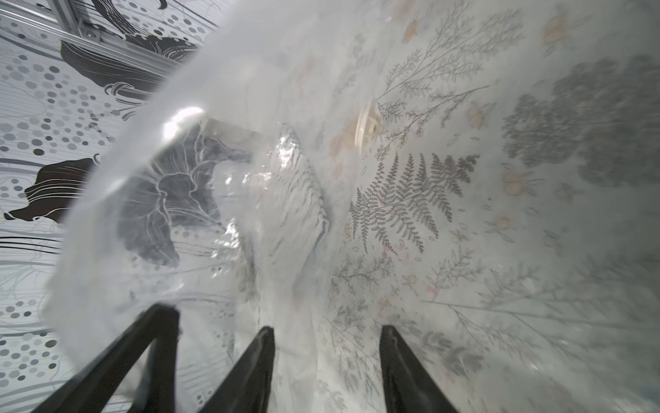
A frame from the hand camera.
Compute the depth of point (x=348, y=392) in camera coordinates.
28 centimetres
Compute the depth of point (x=523, y=331) in camera coordinates.
15 centimetres
Compute the depth of point (x=574, y=29) in camera coordinates.
15 centimetres
